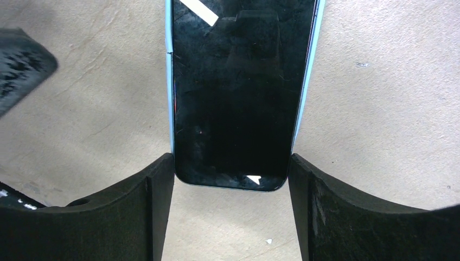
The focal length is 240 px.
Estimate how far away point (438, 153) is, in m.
0.156
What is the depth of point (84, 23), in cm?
13.1
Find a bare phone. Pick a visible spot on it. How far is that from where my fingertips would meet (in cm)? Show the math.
Where the fingertips would meet: pixel (231, 158), depth: about 15.0 cm
Bare phone: pixel (242, 42), depth: about 11.9 cm
Forward = object depth - fingertip depth = 11.9 - 15.0 = -3.1 cm
Right of the fingertips: about 0.6 cm
Down from the fingertips: about -6.2 cm
Distance = sqrt(forward^2 + right^2 + down^2) = sqrt((-3.1)^2 + 0.6^2 + (-6.2)^2) = 7.0 cm
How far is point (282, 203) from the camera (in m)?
0.181
